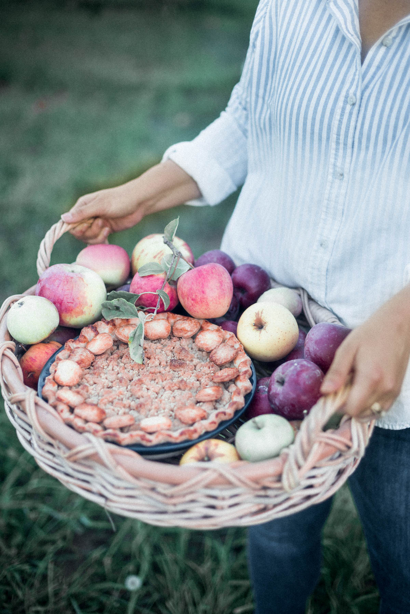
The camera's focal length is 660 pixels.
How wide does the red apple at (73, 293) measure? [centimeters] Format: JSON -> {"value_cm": 9.2}
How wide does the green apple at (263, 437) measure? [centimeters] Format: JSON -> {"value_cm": 6.2}
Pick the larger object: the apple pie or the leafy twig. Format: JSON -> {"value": "apple pie"}
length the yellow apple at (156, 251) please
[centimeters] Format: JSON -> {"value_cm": 8.3}
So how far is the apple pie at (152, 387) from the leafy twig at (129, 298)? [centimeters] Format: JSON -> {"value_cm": 13.3}
